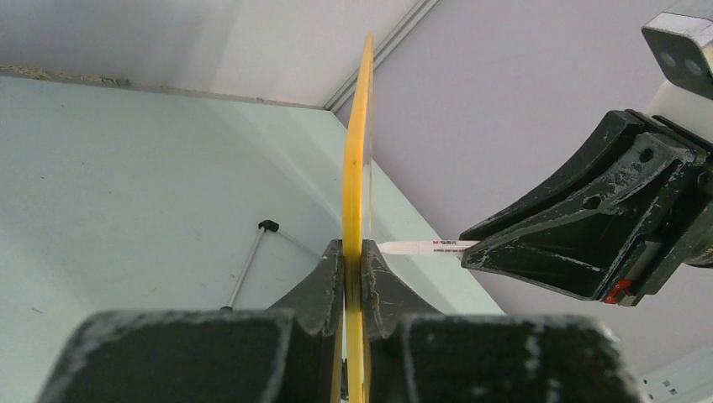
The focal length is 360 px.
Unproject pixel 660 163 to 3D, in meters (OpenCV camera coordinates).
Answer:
(0.145, -0.019, 0.173)

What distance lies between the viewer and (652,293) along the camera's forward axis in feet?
0.672

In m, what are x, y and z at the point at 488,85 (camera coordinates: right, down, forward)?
(0.284, -0.256, 0.790)

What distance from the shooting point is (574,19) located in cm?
70.7

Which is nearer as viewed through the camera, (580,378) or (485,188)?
(580,378)

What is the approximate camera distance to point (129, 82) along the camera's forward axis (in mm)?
439

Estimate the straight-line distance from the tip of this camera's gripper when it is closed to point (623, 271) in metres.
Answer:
0.162

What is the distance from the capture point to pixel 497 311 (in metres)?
0.796

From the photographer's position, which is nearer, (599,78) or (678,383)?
(678,383)

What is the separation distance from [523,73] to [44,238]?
81.7cm

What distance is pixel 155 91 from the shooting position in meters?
0.466

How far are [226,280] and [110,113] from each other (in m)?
0.216

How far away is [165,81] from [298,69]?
0.859 feet

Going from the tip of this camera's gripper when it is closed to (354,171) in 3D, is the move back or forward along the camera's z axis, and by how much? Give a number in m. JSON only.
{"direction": "back", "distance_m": 0.030}

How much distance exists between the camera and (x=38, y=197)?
10.43 inches

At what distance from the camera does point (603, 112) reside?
717 mm

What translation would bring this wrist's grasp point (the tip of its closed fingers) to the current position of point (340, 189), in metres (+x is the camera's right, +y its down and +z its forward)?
(-0.031, -0.041, 0.495)

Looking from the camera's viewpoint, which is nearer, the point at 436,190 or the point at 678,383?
the point at 678,383

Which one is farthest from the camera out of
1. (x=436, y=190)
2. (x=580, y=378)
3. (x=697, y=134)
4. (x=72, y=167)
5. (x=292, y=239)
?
(x=436, y=190)

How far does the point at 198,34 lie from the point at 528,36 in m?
0.637

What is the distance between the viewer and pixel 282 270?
15.64 inches

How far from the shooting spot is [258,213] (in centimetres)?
43.6

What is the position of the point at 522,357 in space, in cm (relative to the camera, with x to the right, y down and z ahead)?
(1.4, 1.4, 3.2)

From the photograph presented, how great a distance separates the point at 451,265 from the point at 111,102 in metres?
0.661

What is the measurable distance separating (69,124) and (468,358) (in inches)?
16.29

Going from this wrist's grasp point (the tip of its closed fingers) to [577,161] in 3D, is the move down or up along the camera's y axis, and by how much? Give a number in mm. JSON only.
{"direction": "up", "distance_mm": 44}

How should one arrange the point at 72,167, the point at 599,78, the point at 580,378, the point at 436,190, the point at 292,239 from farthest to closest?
the point at 436,190 > the point at 599,78 > the point at 292,239 > the point at 72,167 > the point at 580,378
